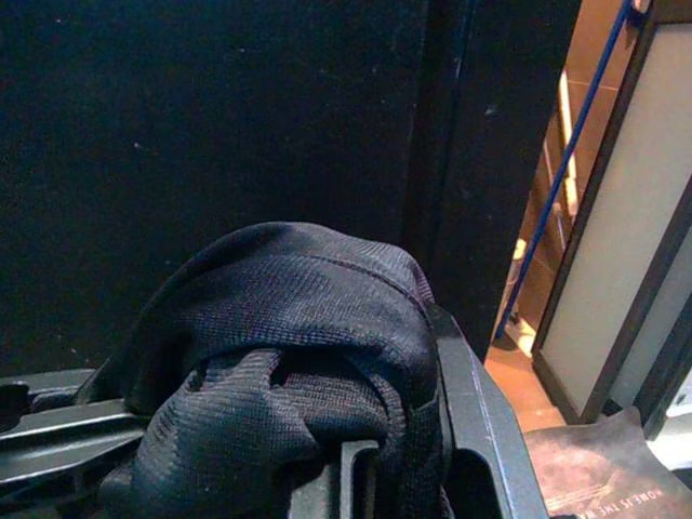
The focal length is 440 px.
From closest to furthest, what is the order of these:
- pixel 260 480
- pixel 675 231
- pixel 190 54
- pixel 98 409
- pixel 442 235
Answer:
pixel 260 480 < pixel 98 409 < pixel 190 54 < pixel 442 235 < pixel 675 231

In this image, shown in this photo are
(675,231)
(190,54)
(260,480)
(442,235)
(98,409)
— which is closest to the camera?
(260,480)

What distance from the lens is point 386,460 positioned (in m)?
0.067

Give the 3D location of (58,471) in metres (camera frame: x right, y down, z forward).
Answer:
(-0.055, 0.041, 0.083)

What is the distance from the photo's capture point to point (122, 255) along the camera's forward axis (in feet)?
1.165

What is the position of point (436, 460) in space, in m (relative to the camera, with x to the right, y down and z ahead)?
(0.015, 0.033, 0.071)

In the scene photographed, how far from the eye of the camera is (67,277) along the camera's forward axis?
0.353 metres

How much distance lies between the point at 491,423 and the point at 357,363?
0.024 metres

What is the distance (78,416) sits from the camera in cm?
9.0

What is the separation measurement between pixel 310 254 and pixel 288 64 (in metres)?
0.274

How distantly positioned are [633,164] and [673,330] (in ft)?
1.176

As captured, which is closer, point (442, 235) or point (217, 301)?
point (217, 301)

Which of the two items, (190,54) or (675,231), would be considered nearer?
(190,54)

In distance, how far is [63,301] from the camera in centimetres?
36.1

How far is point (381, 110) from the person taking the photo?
34.5 cm

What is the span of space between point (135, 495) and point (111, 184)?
313 millimetres

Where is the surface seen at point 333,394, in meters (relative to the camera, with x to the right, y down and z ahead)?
(-0.002, 0.021, 0.067)

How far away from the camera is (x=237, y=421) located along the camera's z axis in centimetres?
6.2

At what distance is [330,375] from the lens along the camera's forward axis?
2.69 inches

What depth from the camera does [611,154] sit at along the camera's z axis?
0.971m

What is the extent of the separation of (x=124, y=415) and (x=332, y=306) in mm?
52

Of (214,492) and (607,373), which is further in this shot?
(607,373)

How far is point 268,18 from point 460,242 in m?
0.250
